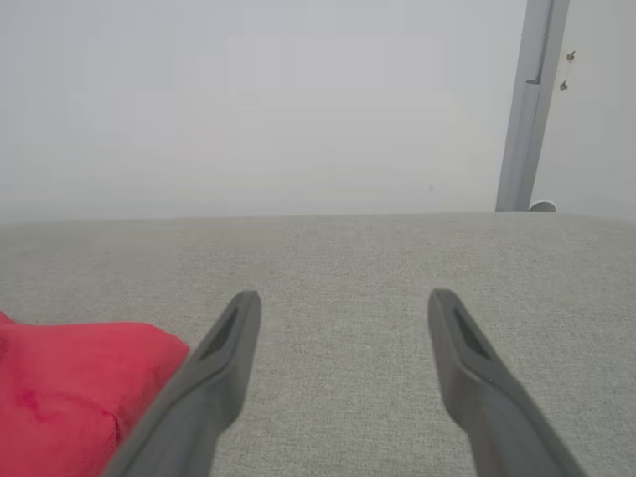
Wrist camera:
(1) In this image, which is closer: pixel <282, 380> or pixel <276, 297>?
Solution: pixel <282, 380>
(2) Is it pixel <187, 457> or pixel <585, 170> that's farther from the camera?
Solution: pixel <585, 170>
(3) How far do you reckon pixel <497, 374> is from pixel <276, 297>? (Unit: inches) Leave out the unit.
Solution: 11.0
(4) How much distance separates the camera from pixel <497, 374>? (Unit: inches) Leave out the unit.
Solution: 3.0
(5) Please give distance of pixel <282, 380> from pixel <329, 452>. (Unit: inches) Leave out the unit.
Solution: 2.3
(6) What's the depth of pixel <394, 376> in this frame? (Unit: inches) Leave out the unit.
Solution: 10.7
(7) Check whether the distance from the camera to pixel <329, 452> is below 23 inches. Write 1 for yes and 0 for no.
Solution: 1
